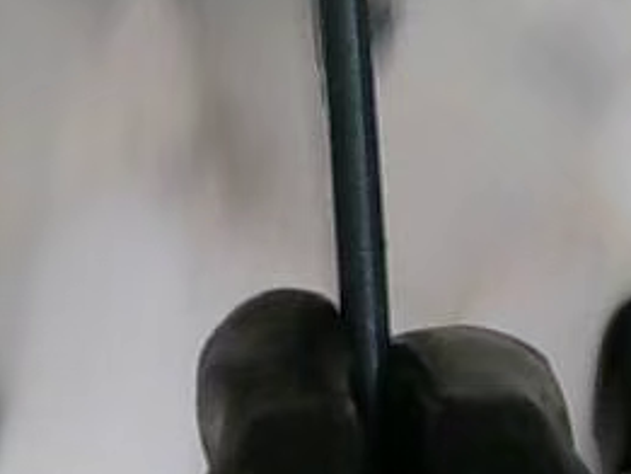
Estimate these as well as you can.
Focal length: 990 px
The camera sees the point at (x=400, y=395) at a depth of 8.2cm.
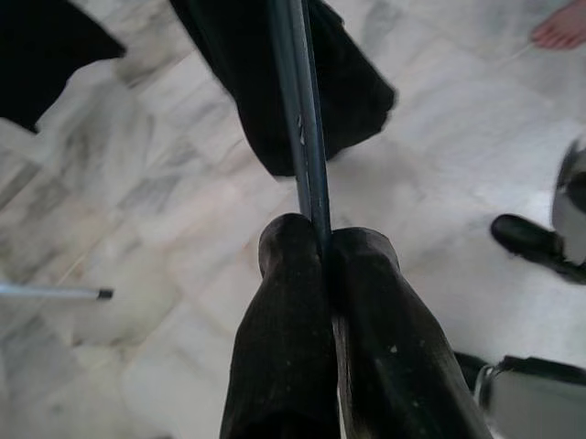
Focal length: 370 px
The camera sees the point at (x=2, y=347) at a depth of 96.8cm.
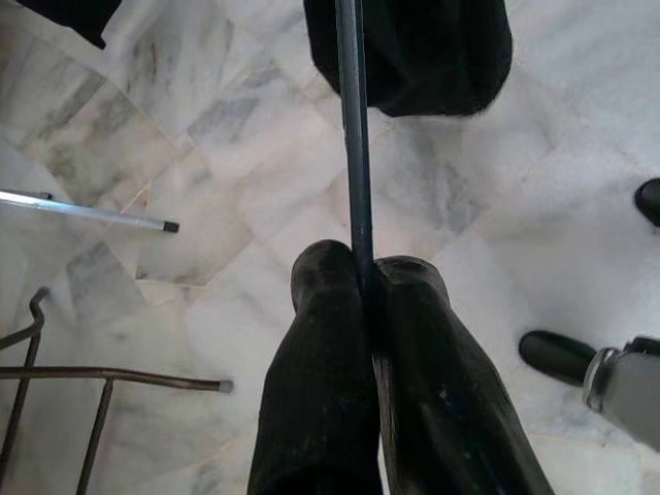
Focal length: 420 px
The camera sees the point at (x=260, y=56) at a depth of 91.5cm.
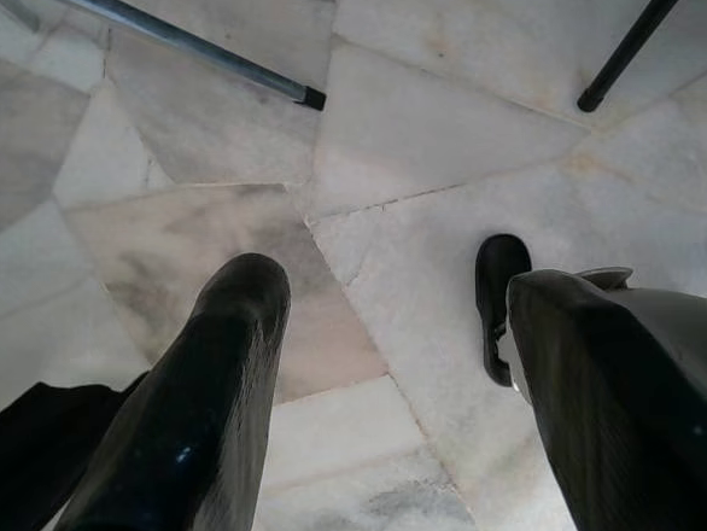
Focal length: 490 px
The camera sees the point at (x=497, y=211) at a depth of 62.1cm.
